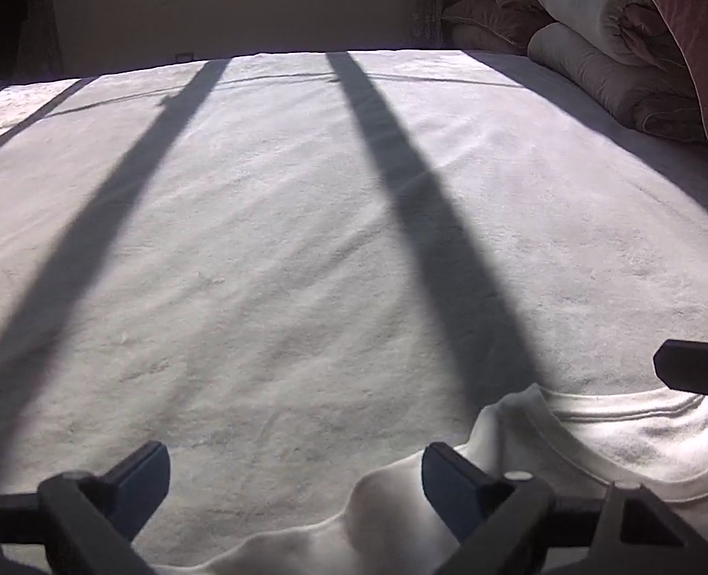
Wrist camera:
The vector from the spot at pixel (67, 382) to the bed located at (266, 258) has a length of 0.164 m.
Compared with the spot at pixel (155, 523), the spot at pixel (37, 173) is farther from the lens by 0.359 m.
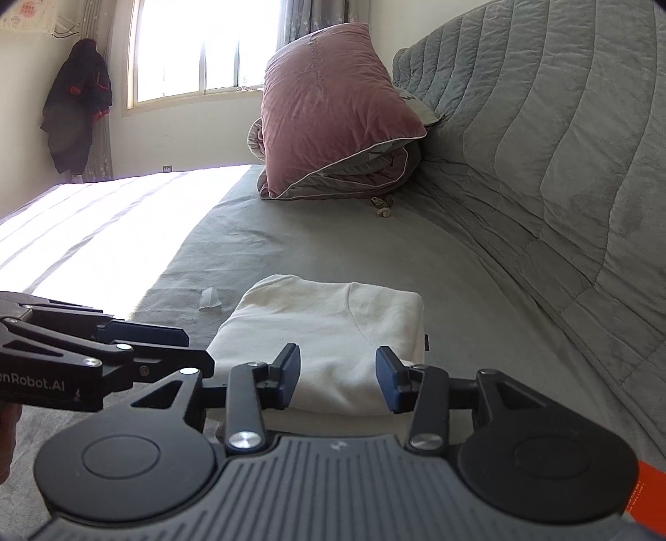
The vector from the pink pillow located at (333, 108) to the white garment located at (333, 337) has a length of 0.571 m.
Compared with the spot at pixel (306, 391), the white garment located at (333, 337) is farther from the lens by 0.054 m.
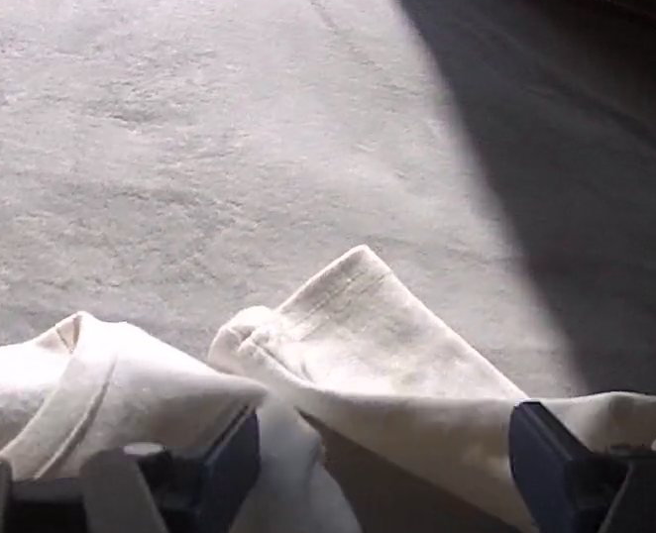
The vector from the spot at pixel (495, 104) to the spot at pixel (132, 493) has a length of 0.380 m.
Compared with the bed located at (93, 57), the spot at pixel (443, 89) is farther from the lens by 0.093 m.
